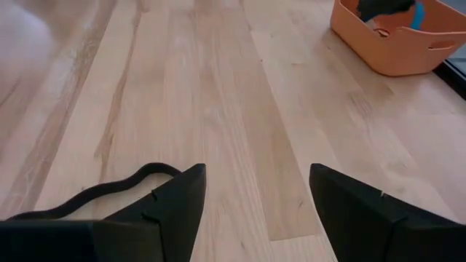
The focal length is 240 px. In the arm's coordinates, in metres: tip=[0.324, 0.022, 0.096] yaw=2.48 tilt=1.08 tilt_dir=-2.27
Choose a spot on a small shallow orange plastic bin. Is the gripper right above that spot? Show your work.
Small shallow orange plastic bin: at (408, 53)
Spot straight below the gripper: (236, 242)
Gap right in the image ≈ 0.239 m
Gap up in the image ≈ 0.246 m
Image right, in the arm's axes = (cos(yaw), sin(yaw)) = (cos(2.48), sin(2.48)) = (-0.789, 0.614)
Image up, in the arm's axes = (-sin(yaw), cos(yaw)) = (-0.614, -0.789)
Move = gap right * image right + gap up * image up = 0.239 * (-0.789, 0.614) + 0.246 * (-0.614, -0.789) = (-0.340, -0.047) m
Target = tip + move = (0.324, 0.022) + (-0.340, -0.047) = (-0.016, -0.025) m
Distance to move = sqrt((-0.340)^2 + (-0.047)^2) = 0.343 m
Lined up (within 0.02 m)? 0.343 >= 0.02, so no
